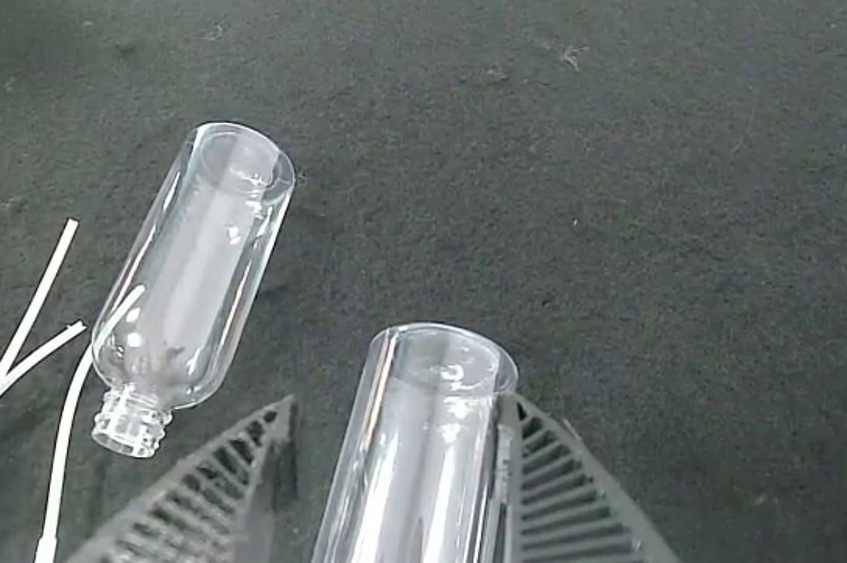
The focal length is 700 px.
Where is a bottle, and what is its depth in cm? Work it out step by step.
Pixel: (196, 263)
Edges: (127, 264), (245, 319)
Apparent span = √((245 - 127)² + (319 - 264)²) = 130 px
Actual span ≈ 4.0 cm
Depth = focal length · actual span / apparent span = 700 · 4.0 / 130 = 21.5 cm
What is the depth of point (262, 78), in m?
0.29
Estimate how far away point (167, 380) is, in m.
0.20
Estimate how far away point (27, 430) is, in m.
0.22
